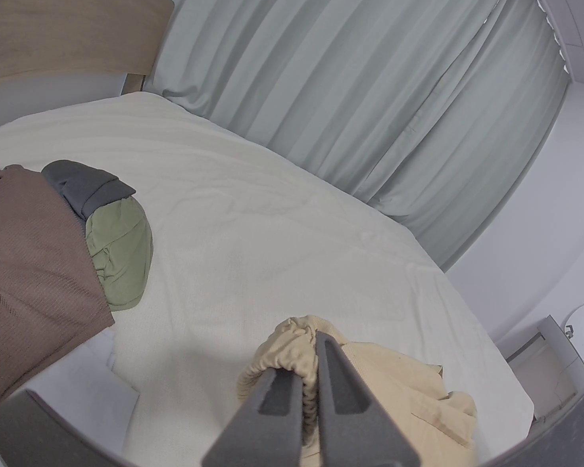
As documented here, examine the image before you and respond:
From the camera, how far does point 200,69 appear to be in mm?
785

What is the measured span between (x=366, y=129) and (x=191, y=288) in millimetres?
1204

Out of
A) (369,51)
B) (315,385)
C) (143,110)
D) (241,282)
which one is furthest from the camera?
(369,51)

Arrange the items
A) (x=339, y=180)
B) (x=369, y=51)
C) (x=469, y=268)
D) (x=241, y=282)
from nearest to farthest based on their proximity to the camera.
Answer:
(x=241, y=282)
(x=369, y=51)
(x=339, y=180)
(x=469, y=268)

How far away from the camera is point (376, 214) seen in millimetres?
1224

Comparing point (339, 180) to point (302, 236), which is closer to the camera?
point (302, 236)

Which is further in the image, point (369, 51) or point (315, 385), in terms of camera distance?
point (369, 51)

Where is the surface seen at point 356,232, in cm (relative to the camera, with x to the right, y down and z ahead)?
(24.0, -0.5, 75.0)

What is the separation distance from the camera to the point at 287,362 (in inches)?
2.71

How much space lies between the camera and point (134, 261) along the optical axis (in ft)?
0.680

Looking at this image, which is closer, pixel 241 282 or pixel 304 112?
pixel 241 282

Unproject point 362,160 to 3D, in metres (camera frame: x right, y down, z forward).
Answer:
(0.437, -0.456, 1.195)

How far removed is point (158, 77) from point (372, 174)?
130.4 centimetres

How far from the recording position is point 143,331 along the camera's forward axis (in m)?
0.182

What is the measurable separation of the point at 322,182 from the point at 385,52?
81.0cm

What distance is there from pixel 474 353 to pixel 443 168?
3.962ft

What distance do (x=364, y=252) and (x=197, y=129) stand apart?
783 millimetres

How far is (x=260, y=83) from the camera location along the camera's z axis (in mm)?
892

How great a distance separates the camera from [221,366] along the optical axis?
0.197m

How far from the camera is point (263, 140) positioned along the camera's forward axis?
1070 millimetres

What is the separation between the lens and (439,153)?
1111mm

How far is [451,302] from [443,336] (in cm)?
38.0

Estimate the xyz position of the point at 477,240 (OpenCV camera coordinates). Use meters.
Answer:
(1.765, 0.076, 1.516)
